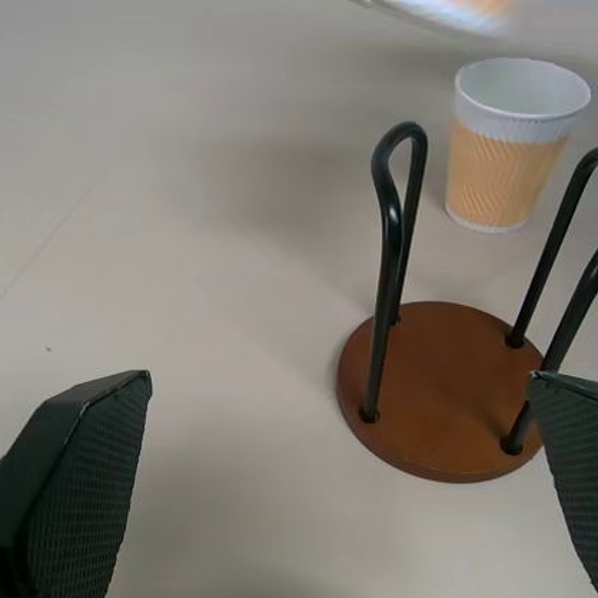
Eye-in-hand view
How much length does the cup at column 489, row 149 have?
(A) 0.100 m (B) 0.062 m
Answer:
A
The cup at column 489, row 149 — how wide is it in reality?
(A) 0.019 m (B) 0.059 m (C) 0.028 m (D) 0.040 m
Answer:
B
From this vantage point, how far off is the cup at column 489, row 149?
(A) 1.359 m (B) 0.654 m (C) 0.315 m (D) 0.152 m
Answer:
C
